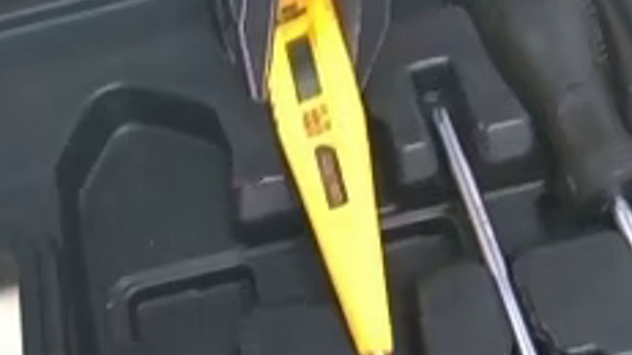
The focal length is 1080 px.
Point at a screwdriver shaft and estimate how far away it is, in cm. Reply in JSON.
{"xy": [441, 116], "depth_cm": 24.0}
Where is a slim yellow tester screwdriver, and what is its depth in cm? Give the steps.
Location: (313, 88)
Edges: (295, 183), (369, 165)
Apparent size = √((369 − 295)² + (183 − 165)²) = 76 px
Real size ≈ 1.6 cm
Depth = focal length × real size / apparent size = 1080 × 1.6 / 76 = 22.7 cm
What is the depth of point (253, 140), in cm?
24.1
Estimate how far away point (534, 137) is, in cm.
23.3
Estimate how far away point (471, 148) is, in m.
0.235
